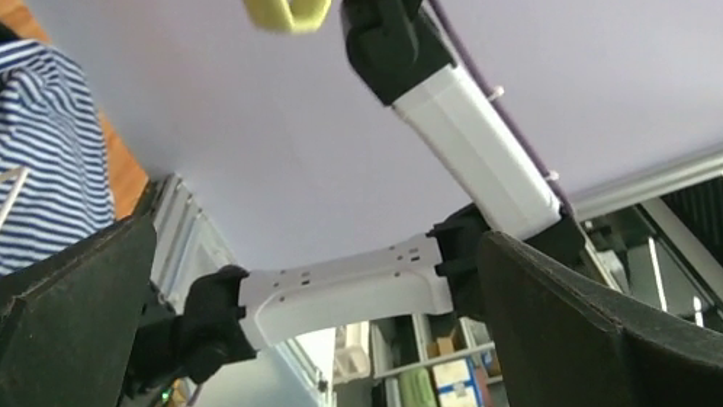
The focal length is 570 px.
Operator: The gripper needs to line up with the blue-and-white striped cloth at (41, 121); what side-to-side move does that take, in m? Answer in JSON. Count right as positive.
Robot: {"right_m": -0.257}
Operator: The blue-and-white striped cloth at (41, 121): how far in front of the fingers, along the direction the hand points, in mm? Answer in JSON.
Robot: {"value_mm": 272}
